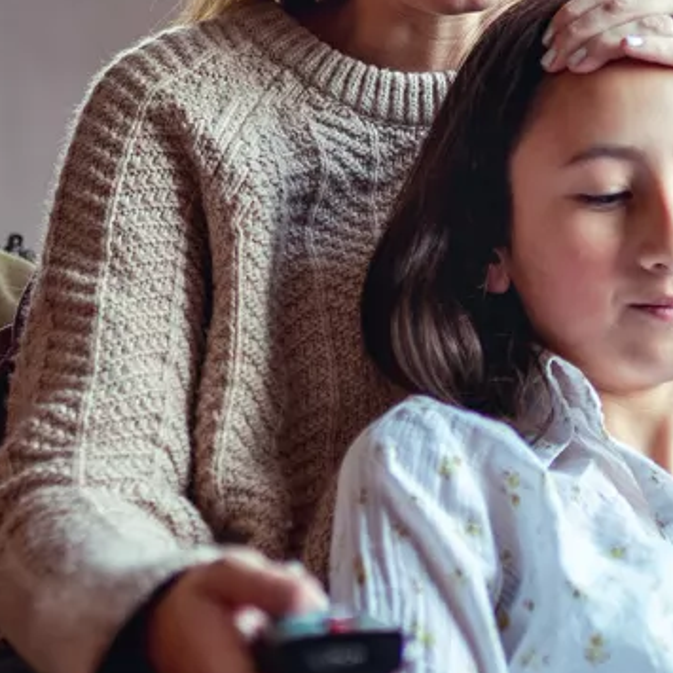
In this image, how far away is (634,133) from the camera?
1147 millimetres

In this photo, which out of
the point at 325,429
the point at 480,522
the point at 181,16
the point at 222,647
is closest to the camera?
the point at 222,647

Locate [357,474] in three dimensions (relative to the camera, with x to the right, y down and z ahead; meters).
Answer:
(0.01, 0.08, 1.10)

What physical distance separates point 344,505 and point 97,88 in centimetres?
41

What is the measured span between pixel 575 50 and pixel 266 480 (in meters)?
0.35

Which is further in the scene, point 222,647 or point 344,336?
point 344,336

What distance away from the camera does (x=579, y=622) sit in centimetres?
108

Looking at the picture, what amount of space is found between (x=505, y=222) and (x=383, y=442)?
195 mm

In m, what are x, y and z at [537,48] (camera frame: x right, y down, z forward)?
(0.13, -0.19, 1.20)

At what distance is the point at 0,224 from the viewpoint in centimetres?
404

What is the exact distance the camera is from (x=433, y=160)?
4.07 feet

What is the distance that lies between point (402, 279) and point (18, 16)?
279 cm

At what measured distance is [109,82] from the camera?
1.34 metres

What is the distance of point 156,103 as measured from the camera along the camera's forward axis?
132 cm

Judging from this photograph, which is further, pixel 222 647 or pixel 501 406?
pixel 501 406

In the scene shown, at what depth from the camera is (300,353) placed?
1.31 metres

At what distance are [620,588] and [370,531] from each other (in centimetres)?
15

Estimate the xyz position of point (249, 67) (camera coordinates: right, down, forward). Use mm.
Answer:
(-64, -197, 1373)

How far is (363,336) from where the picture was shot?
1300 millimetres

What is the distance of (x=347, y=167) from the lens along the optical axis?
137 cm

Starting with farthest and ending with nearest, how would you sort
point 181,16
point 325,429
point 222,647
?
point 181,16 → point 325,429 → point 222,647

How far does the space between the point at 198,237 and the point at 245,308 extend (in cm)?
7

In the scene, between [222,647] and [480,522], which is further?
[480,522]
